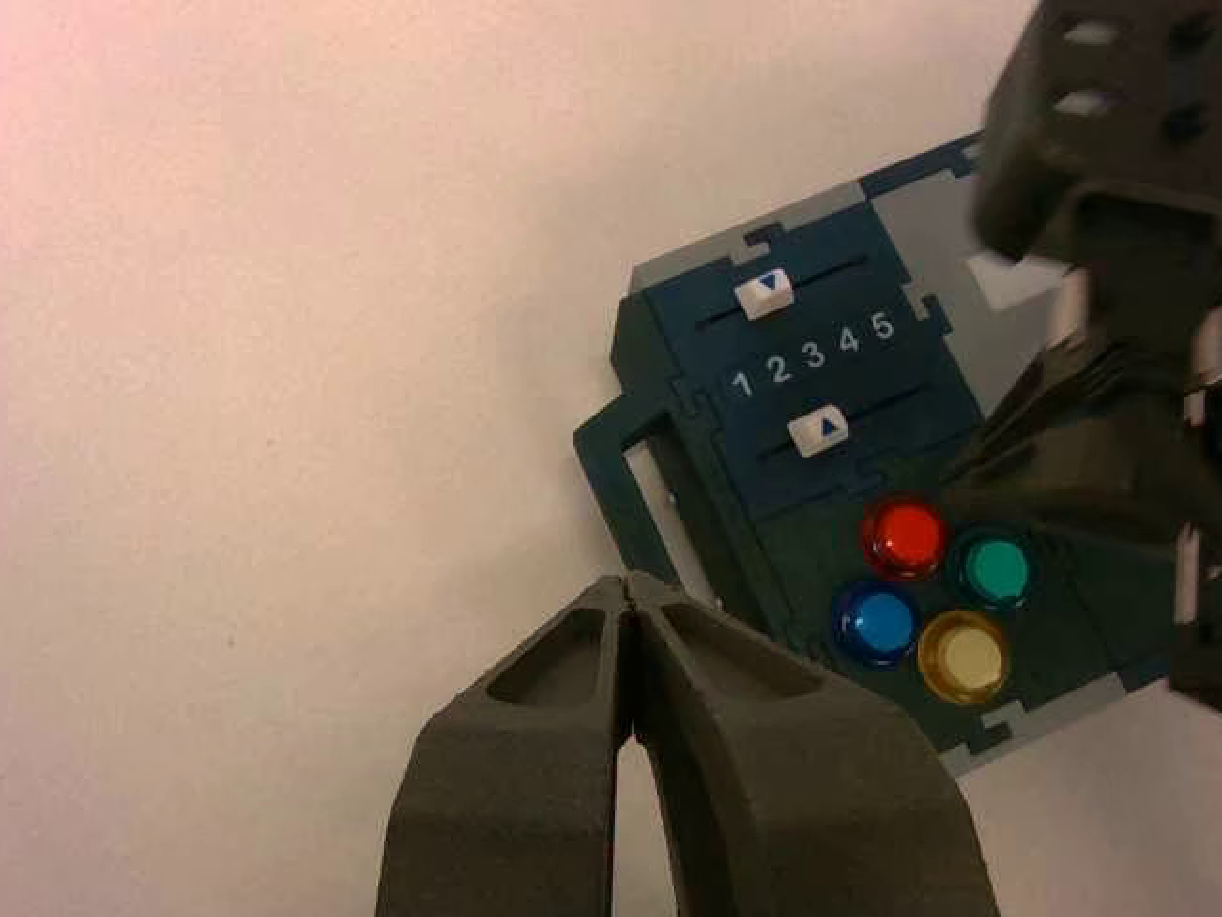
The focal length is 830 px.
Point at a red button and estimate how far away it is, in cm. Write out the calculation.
Position in the image: (902, 526)
Edge pixels: (862, 537), (944, 537)
Apparent span = 944 - 862 = 82 px
True span ≈ 2.9 cm
Distance from the camera = focal length × true span / apparent span = 830 × 2.9 / 82 = 29.4 cm
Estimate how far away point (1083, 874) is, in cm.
36.5
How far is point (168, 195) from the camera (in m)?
0.42
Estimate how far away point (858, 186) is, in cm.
33.0
